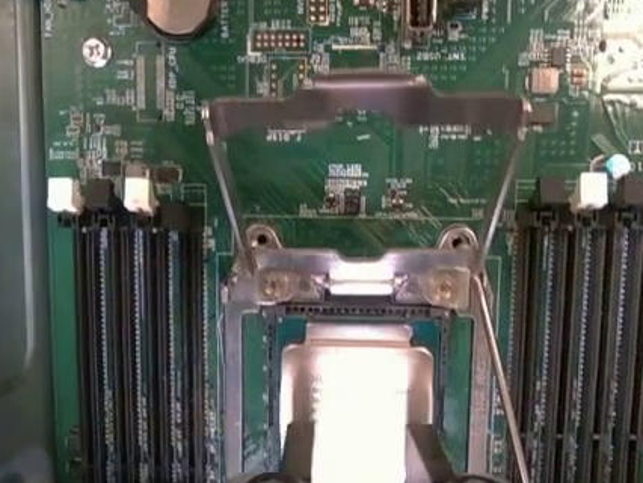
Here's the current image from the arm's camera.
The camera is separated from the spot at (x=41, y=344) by 6.6 inches.
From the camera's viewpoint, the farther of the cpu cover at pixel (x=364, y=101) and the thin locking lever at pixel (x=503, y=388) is the thin locking lever.
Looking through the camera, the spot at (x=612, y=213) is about 6.0 inches away.
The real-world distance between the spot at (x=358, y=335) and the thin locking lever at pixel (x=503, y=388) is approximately 1.7 inches.
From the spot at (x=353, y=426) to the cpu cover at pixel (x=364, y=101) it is 3.7 inches.
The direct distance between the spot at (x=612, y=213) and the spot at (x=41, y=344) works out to 6.3 inches.
